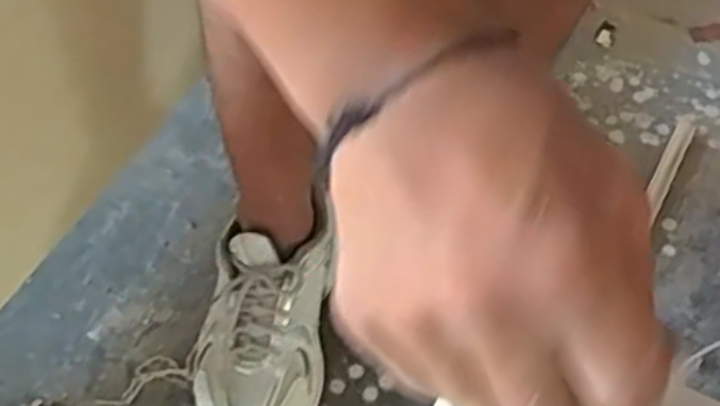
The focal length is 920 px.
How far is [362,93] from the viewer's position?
249mm

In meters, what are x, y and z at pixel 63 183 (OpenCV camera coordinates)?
(-0.247, -0.015, 0.794)

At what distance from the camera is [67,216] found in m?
0.822

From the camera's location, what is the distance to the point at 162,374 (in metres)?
0.830

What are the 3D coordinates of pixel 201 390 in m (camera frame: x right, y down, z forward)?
(-0.128, 0.154, 0.756)

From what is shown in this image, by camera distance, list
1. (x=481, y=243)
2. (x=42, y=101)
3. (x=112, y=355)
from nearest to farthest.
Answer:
(x=481, y=243) < (x=42, y=101) < (x=112, y=355)

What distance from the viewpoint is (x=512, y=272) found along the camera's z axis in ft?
0.696

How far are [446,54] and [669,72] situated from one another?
833mm

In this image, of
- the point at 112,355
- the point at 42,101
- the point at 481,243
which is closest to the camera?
the point at 481,243

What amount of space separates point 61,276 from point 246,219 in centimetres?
22.5

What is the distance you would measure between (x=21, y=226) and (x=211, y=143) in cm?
24.2

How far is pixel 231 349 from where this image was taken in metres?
0.759

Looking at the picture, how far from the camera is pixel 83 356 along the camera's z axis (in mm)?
843

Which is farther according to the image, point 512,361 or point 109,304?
point 109,304

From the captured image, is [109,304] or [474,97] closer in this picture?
[474,97]

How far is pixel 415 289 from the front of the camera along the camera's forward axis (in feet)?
0.744

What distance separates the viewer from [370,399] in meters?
0.805

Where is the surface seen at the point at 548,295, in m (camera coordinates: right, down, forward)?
(0.044, 0.021, 0.209)

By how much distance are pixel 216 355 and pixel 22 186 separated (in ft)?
0.662

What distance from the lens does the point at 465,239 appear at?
220 millimetres

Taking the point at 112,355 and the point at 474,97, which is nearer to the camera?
the point at 474,97

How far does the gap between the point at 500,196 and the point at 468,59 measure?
0.136 ft

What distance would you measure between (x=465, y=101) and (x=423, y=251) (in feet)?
0.134
